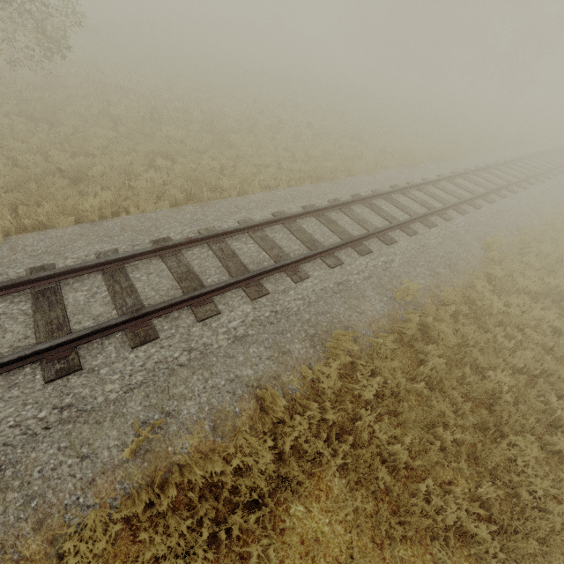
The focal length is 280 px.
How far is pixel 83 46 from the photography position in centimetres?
1981

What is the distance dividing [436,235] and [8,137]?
13856mm

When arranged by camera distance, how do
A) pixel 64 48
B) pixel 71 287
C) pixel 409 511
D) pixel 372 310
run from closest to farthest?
pixel 409 511 < pixel 71 287 < pixel 372 310 < pixel 64 48

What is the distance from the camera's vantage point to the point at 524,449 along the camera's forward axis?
15.7 ft

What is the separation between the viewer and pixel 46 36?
34.3 feet

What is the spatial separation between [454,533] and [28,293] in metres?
7.53

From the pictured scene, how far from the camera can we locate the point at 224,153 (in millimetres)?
10992

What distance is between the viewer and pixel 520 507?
421 centimetres

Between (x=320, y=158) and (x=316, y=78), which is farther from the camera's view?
(x=316, y=78)

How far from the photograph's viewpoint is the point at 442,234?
344 inches

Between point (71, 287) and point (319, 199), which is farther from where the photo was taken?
point (319, 199)

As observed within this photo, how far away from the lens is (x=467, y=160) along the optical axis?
50.8 ft

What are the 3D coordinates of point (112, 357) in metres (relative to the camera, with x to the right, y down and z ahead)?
(-2.54, 1.13, 4.23)

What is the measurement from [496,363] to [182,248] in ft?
22.9

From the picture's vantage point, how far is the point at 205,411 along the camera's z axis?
4066 mm

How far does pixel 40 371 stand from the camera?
3.92m

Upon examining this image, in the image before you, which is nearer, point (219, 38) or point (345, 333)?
point (345, 333)

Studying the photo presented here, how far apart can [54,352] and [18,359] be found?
381 mm

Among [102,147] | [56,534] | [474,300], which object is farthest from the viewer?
[102,147]

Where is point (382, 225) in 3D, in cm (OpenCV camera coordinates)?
(300, -170, 845)
